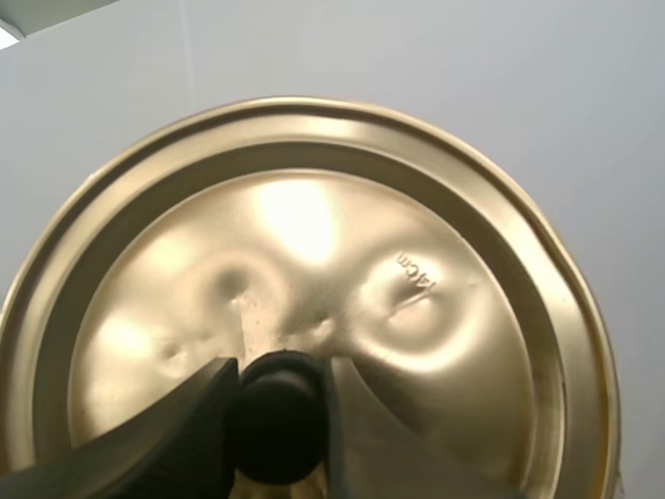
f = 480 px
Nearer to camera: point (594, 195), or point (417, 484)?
The nearer to the camera, of point (594, 195) and point (417, 484), is point (417, 484).
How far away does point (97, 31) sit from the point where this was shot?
The estimated depth of point (97, 31) from the camera is 0.335 m.
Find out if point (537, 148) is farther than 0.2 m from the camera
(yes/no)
Yes.
